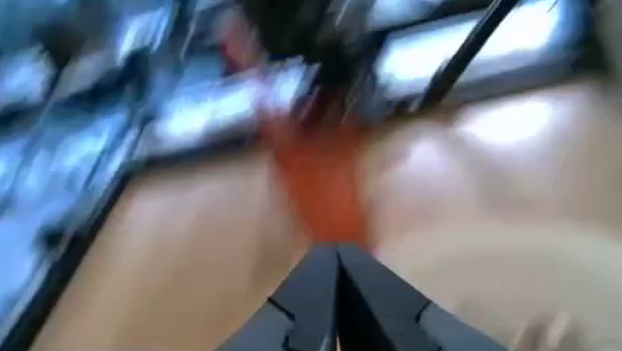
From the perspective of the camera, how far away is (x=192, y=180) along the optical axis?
728 mm

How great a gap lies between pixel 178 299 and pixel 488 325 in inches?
12.08

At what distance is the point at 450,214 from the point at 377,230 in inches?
3.10

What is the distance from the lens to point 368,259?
0.095 m

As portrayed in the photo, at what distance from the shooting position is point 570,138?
1.885ft

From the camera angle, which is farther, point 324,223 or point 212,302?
point 212,302

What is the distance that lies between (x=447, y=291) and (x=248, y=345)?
15.04 inches

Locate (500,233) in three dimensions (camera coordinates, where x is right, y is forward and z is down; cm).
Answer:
(18.2, 46.0, 5.6)

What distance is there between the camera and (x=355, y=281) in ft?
0.274

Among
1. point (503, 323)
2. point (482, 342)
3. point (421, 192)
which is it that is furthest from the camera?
point (421, 192)

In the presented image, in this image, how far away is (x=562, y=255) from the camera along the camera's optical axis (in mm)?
416

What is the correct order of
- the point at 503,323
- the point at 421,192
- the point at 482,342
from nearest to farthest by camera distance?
1. the point at 482,342
2. the point at 503,323
3. the point at 421,192

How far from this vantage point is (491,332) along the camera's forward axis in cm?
36.4

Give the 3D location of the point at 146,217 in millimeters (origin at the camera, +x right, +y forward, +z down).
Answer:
(-236, 668, 60)

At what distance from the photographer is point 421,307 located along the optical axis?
0.238 ft

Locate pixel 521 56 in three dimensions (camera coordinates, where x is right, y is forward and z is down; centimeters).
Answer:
(33.2, 75.6, -18.7)

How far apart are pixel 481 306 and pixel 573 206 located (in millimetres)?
162

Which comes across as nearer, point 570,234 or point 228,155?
point 570,234

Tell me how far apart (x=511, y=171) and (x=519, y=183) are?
25mm

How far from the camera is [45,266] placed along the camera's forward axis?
61.1 cm

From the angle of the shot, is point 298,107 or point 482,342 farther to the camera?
point 298,107

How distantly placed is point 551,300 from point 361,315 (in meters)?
0.354

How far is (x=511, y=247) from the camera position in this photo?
0.438 metres
